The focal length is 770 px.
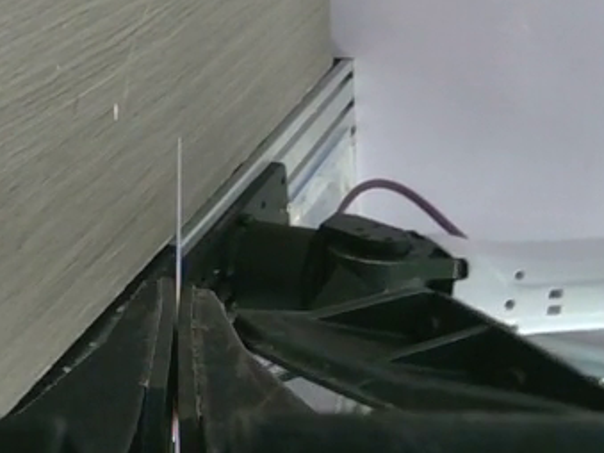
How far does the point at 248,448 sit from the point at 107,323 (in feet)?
1.277

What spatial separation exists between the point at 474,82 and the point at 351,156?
0.467 feet

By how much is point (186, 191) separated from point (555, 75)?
0.394 meters

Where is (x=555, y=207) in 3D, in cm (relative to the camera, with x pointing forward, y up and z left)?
(78.0, 1.9, -23.8)

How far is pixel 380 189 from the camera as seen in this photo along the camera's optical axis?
830 millimetres

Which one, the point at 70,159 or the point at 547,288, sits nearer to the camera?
the point at 70,159

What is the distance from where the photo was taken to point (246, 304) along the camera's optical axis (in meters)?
0.515

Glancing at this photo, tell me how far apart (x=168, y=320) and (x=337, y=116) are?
25.08 inches

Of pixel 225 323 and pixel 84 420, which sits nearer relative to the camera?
pixel 84 420

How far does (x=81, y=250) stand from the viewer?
37.4 centimetres

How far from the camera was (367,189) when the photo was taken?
0.820 metres

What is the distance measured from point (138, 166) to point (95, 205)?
4.3 cm

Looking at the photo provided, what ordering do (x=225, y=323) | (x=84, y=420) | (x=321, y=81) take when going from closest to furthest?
(x=84, y=420) → (x=225, y=323) → (x=321, y=81)

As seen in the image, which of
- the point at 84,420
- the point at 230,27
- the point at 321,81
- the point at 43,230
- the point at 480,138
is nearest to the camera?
the point at 84,420

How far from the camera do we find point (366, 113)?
794 mm

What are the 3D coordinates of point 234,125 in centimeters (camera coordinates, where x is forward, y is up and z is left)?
(53.2, 7.0, 4.8)

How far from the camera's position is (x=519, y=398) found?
211 millimetres

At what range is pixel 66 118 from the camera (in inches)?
13.74

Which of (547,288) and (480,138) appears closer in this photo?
(547,288)

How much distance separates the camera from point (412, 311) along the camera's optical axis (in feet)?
0.801

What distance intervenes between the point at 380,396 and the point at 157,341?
0.327 feet

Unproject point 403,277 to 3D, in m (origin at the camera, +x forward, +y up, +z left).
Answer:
(0.463, -0.029, -0.057)

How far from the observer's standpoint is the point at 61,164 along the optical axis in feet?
1.147
